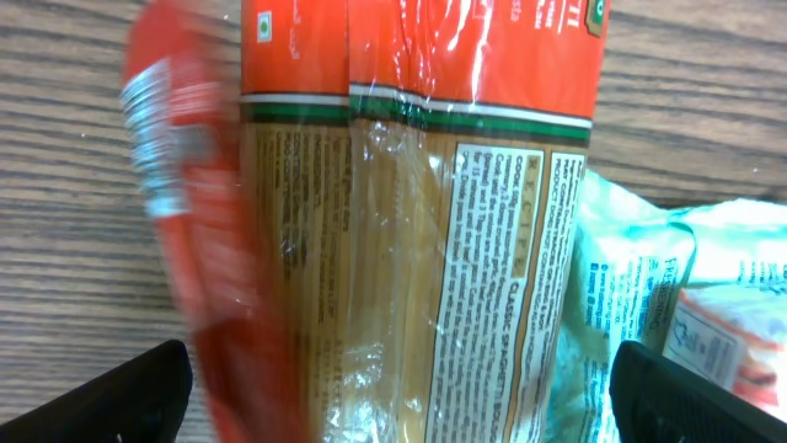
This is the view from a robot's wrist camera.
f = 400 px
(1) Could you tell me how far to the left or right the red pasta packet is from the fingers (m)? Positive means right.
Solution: -0.032
